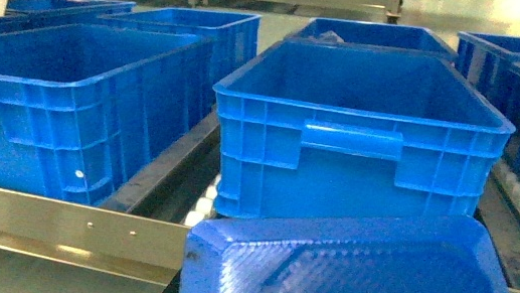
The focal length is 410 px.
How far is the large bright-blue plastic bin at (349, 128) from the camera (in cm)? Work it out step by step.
Physical span ≈ 30.1 cm
Endpoints: (221, 128), (513, 128)
Span in the image = 513 − 221 = 292 px
Distance = focal length × physical span / span in the image = 410 × 30.1 / 292 = 42.3 cm
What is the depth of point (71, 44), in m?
0.832
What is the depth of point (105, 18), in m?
0.937
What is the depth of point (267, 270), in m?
0.077
